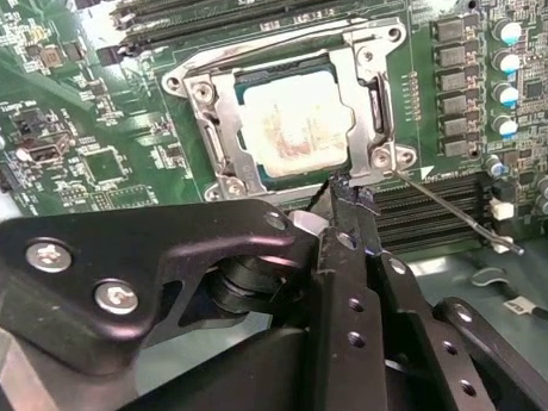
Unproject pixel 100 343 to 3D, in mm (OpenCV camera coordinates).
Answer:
(-24, 19, 66)

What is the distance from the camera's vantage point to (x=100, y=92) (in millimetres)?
209

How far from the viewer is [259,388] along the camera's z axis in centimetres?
7.1

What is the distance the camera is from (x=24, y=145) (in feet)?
0.700

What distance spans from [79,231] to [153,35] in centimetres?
13.6

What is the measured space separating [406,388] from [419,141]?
15.3cm

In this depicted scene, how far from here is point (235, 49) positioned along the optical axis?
0.196 m

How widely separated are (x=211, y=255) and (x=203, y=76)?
123mm

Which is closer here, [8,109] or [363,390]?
[363,390]

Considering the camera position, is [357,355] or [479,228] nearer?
[357,355]

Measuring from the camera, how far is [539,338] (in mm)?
195

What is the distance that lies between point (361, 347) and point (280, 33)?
0.147m

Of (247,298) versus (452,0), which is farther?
(452,0)

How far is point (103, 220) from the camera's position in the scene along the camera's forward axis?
0.279 feet

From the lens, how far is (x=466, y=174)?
0.732ft

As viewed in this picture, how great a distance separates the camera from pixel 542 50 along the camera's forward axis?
19.3 cm

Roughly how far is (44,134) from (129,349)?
179 mm

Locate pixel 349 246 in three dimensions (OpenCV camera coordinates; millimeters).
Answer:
(19, 10, 119)

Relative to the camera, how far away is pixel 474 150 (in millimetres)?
217

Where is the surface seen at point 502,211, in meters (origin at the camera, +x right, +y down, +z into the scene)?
(0.106, 0.003, 0.212)

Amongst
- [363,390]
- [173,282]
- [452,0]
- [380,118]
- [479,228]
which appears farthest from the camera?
[479,228]

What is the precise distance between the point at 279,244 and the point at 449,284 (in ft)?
0.536

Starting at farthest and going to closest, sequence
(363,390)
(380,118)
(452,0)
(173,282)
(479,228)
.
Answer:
1. (479,228)
2. (380,118)
3. (452,0)
4. (173,282)
5. (363,390)
